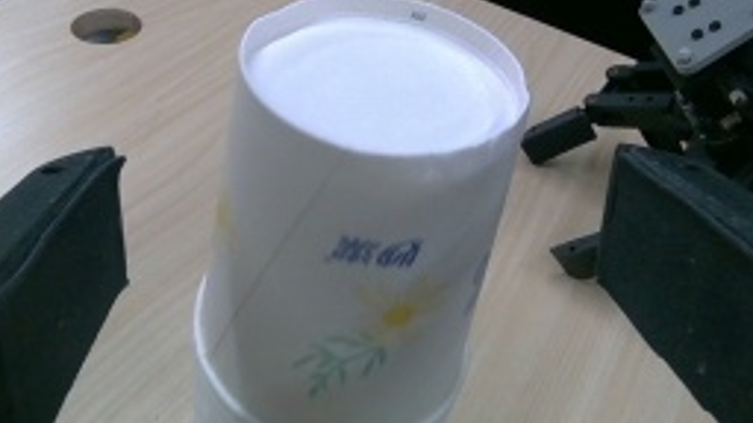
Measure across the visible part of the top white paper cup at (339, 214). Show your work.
Real size ≈ 5.1 cm
Edges: (226, 197), (493, 239)
Apparent size = √((493 - 226)² + (239 - 197)²) = 270 px
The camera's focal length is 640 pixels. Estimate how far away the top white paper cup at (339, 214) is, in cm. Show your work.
Depth = focal length · real size / apparent size = 640 · 5.1 / 270 = 12.1 cm
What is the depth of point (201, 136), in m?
0.378
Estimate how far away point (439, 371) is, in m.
0.138
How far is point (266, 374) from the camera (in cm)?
13.3
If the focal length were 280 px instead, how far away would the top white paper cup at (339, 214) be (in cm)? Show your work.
Depth = focal length · real size / apparent size = 280 · 5.1 / 270 = 5.3 cm
